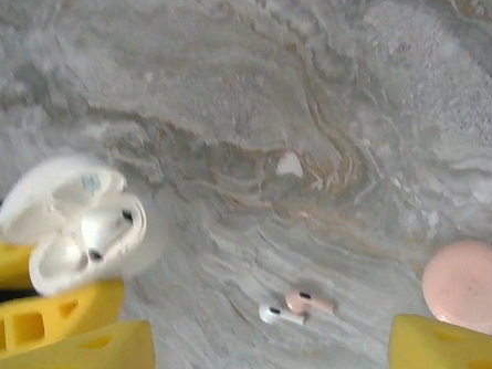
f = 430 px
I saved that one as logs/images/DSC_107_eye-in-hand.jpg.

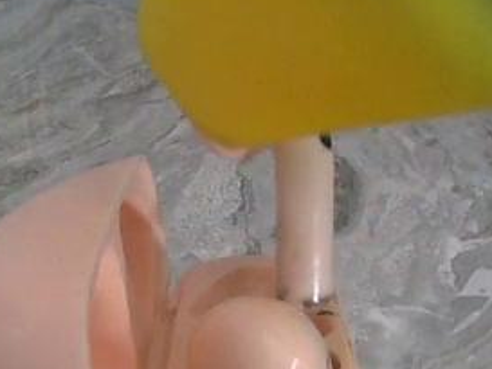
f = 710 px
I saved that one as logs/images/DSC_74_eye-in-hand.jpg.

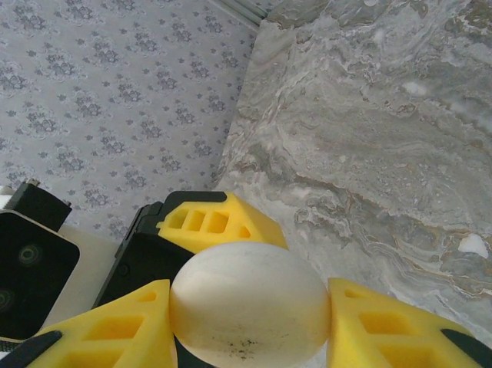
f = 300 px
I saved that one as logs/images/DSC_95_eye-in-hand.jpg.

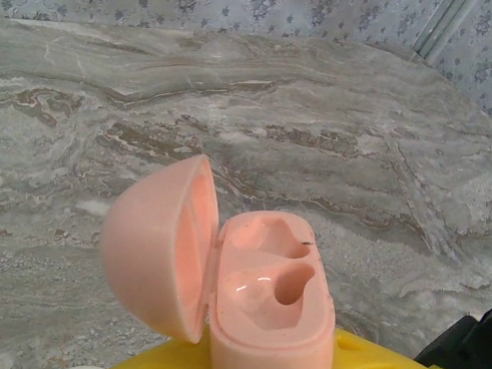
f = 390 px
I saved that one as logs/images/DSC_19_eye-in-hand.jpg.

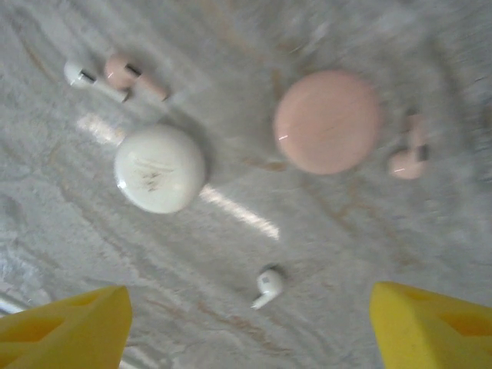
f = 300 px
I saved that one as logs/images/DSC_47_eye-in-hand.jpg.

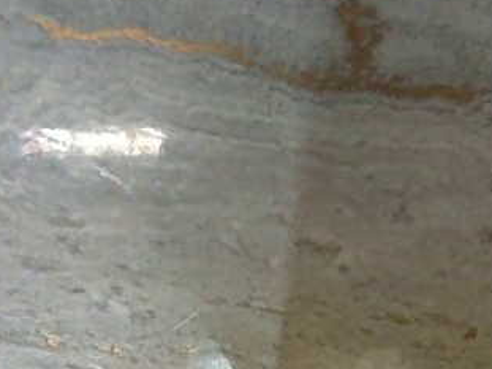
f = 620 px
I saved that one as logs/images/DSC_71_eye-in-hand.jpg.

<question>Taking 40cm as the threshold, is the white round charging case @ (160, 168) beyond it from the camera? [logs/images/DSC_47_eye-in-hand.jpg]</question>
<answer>no</answer>
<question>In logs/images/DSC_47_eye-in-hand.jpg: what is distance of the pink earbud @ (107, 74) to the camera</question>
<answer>approx. 15.0cm</answer>
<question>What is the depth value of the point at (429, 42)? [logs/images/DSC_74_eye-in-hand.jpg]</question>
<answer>approx. 4.6cm</answer>
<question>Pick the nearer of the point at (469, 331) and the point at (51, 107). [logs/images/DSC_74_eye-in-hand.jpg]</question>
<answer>the point at (469, 331)</answer>
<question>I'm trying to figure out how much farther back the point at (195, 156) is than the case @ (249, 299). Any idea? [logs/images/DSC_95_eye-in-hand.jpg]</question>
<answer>approx. 65.2cm</answer>
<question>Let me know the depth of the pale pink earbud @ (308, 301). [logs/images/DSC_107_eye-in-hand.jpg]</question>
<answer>approx. 27.4cm</answer>
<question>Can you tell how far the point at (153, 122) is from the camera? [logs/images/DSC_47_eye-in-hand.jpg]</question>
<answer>approx. 16.7cm</answer>
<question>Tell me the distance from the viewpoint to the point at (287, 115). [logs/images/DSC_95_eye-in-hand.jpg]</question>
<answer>approx. 52.6cm</answer>
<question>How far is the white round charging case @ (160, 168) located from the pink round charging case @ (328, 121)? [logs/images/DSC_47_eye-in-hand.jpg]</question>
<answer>approx. 8.8cm</answer>
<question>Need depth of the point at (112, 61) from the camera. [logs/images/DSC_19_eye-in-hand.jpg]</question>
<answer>approx. 41.1cm</answer>
